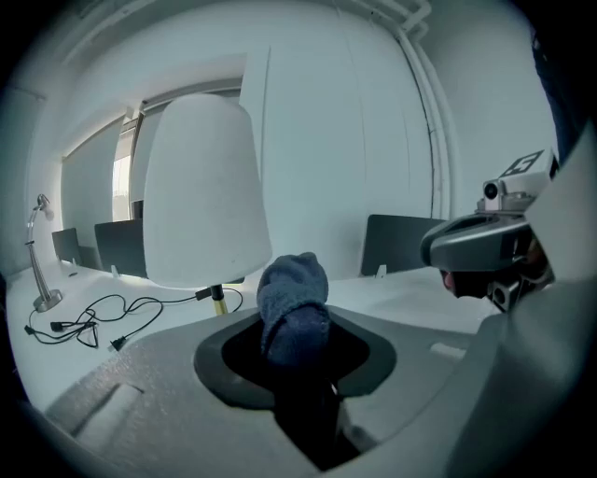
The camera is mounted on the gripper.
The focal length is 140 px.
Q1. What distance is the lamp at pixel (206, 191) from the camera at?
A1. 10.1 cm

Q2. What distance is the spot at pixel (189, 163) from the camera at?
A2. 9.1 cm

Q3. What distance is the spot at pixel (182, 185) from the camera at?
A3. 9.1 cm

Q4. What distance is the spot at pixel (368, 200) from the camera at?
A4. 59.5 cm

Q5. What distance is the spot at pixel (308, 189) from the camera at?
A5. 53.6 cm

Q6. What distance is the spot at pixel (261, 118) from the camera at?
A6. 42.6 cm

